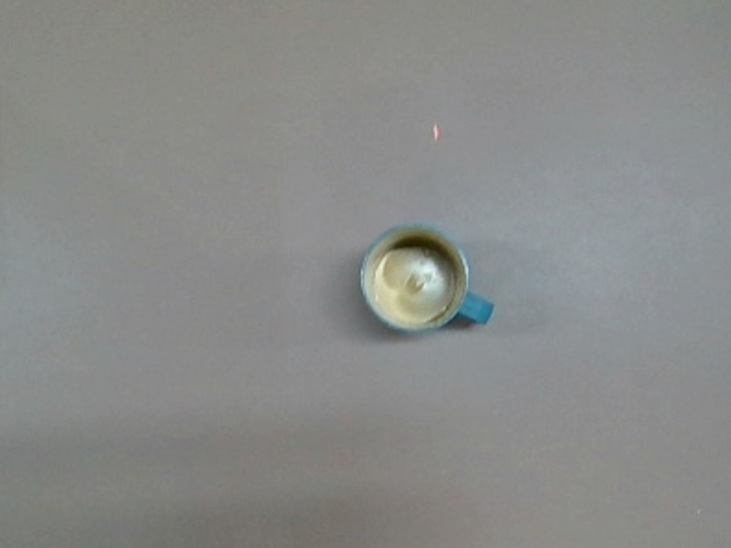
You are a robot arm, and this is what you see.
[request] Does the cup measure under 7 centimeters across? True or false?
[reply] False
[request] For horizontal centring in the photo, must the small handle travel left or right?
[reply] Left
